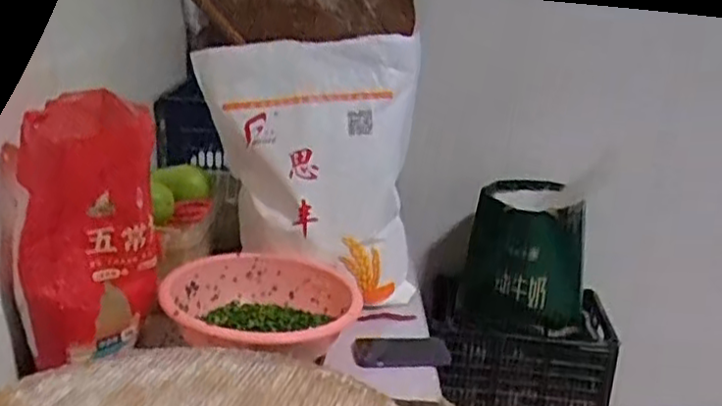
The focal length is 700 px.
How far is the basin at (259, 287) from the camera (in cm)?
106.6
